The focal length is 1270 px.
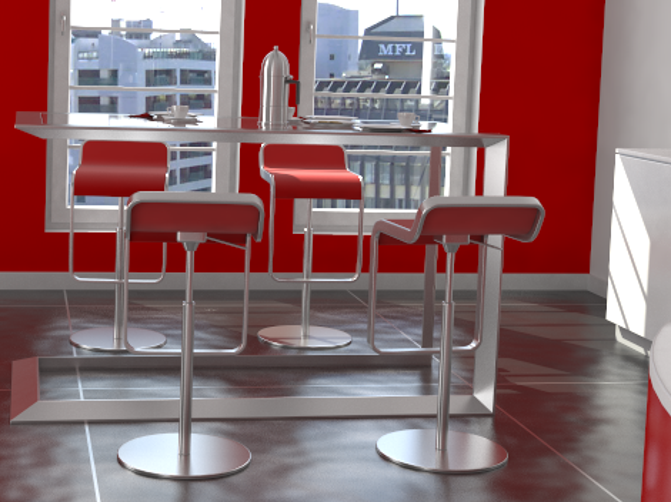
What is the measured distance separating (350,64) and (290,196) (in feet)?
5.39

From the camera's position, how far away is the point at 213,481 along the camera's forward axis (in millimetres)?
3773

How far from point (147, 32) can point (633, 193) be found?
258 centimetres

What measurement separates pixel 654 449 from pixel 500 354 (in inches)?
155

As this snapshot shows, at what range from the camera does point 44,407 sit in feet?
14.1

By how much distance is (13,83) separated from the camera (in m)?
6.25

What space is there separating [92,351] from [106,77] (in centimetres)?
183

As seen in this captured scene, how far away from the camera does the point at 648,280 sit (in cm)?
554

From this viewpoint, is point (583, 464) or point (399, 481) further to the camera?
point (583, 464)

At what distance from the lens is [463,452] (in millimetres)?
4139

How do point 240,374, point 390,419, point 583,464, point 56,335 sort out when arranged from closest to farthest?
point 583,464 < point 390,419 < point 240,374 < point 56,335

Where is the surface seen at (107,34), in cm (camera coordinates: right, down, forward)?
(-118, -112, 645)

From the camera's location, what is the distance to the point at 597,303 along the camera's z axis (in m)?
6.82

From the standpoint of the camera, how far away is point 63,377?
4.81m

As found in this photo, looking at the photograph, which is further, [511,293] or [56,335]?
[511,293]

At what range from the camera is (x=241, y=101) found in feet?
21.5

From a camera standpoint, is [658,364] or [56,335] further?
[56,335]

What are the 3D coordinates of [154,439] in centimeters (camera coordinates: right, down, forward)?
(-58, 61, 409)

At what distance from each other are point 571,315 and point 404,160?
48.8 inches

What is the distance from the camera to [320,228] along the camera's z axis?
6.90 meters

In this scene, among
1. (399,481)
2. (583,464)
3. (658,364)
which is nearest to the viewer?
(658,364)

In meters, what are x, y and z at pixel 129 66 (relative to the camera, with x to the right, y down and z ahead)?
(-1.07, -0.96, 6.50)

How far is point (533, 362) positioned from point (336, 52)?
7.17ft
